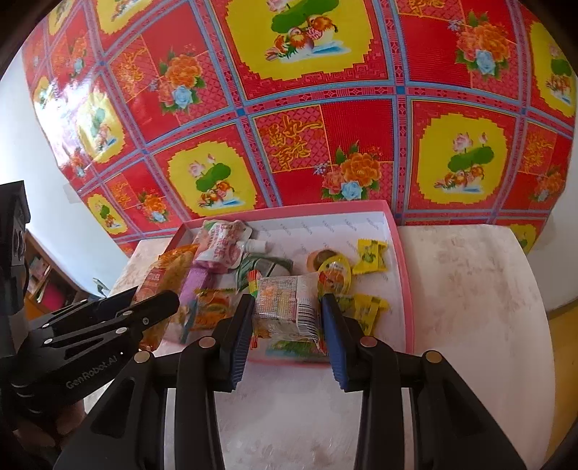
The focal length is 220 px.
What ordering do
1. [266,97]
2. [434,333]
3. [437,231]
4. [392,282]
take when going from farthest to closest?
[437,231], [392,282], [266,97], [434,333]

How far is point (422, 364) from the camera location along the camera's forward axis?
0.061 metres

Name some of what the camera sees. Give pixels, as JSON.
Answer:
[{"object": "clear snack packet", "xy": [285, 311]}]

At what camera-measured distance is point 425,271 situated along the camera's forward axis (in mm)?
191

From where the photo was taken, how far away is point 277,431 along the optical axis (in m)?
0.127

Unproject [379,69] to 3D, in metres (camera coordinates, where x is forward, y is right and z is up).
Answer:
(0.130, 0.074, 0.141)

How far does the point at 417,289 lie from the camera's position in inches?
7.16

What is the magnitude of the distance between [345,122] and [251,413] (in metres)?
0.266

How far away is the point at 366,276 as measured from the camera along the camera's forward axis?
0.206 m

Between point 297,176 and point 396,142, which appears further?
point 297,176

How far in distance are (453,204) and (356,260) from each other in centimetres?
14.0

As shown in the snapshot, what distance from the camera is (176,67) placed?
0.479 ft

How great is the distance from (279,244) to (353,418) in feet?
0.660

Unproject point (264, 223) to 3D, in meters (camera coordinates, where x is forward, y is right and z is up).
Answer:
(0.283, -0.033, 0.023)

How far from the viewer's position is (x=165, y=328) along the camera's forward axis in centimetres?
13.6

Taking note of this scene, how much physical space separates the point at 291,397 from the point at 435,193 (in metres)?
0.248

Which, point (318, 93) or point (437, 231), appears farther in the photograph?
point (437, 231)

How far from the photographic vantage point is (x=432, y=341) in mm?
144
